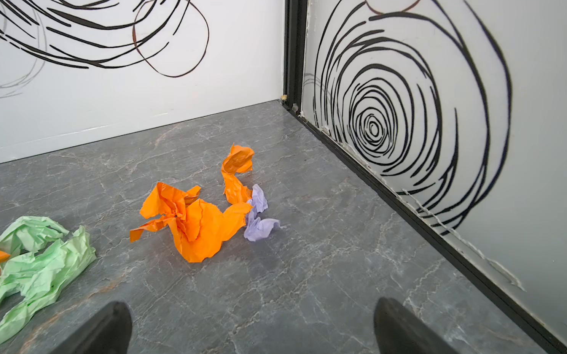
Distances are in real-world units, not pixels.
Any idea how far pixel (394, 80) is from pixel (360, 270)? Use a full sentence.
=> The segment joining pixel (394, 80) and pixel (360, 270) has a length of 21.8 cm.
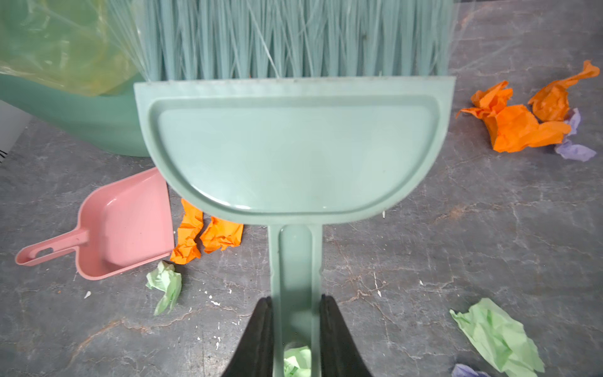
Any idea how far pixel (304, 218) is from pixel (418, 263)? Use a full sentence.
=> The segment joining pixel (304, 218) and pixel (418, 263) has a length of 23.2 cm.
